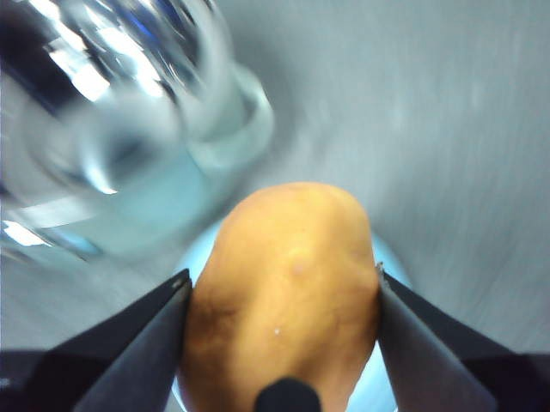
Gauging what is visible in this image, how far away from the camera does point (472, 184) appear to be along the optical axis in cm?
36.8

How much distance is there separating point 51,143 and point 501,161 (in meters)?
0.400

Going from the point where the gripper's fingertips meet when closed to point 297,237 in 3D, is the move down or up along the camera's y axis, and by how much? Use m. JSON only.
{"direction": "up", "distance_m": 0.017}

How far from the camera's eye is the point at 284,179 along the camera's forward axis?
0.372 metres

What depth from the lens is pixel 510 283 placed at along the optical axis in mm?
339

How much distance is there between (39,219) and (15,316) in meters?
0.165

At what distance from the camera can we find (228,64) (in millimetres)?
254

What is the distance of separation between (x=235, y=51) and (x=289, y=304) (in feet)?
1.244

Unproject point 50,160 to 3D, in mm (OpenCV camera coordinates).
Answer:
(-177, -34, 298)

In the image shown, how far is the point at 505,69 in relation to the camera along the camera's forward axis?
0.405m

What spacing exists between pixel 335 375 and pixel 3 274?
0.361m

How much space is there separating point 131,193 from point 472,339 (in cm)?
20.4

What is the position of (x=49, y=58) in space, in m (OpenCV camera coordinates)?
(-0.195, -0.123, 0.326)

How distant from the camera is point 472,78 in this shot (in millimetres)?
402

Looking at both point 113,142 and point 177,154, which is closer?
point 177,154

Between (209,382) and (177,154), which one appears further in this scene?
(177,154)

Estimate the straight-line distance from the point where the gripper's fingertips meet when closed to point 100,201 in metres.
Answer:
0.145

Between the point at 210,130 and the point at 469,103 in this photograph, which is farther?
the point at 469,103

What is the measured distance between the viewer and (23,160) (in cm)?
29.4

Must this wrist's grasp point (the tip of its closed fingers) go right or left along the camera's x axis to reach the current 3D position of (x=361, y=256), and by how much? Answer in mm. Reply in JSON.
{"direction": "right", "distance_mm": 24}

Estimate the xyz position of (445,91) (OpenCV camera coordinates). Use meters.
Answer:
(0.167, -0.116, 0.398)

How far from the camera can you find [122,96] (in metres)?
0.339

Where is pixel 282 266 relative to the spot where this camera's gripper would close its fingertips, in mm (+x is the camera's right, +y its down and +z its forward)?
(0, -10, -35)

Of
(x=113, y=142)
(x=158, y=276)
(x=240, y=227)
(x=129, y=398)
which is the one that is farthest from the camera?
(x=158, y=276)

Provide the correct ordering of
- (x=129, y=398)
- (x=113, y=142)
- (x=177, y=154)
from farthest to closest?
(x=113, y=142) → (x=177, y=154) → (x=129, y=398)

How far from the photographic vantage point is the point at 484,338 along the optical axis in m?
0.089

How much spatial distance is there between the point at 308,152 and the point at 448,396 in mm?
310
